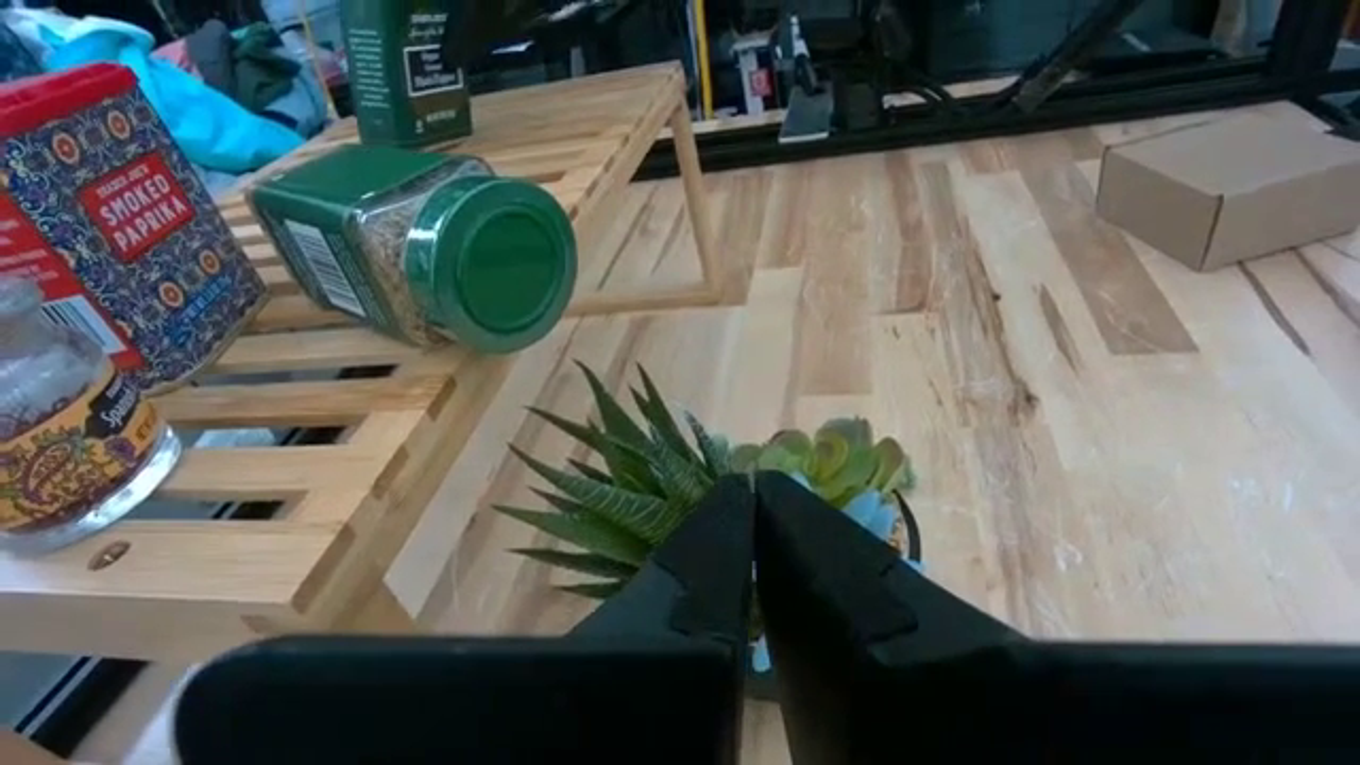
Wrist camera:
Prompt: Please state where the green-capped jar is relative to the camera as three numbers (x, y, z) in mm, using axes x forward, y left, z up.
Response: (165, 62, 35)

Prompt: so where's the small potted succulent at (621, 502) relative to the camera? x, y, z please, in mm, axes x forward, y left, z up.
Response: (238, 22, -39)

